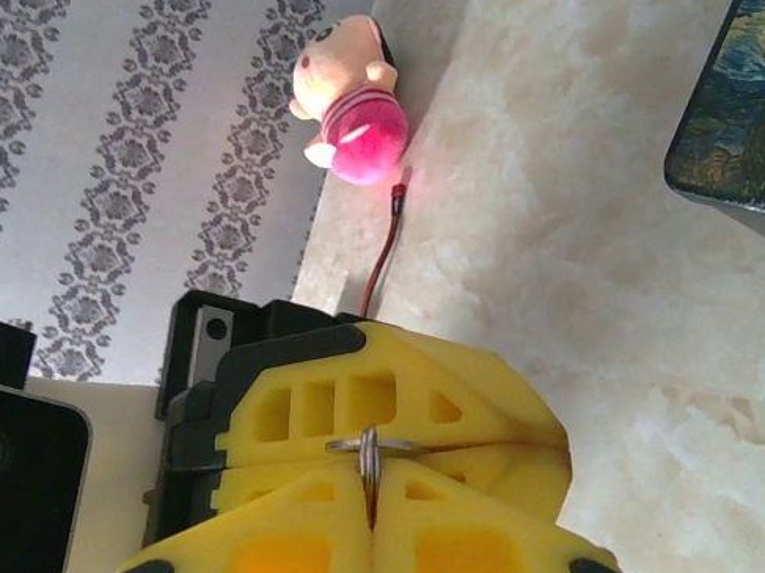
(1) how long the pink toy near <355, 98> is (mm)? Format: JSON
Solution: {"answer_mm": 162}
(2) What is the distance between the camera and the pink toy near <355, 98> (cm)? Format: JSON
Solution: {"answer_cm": 57.8}
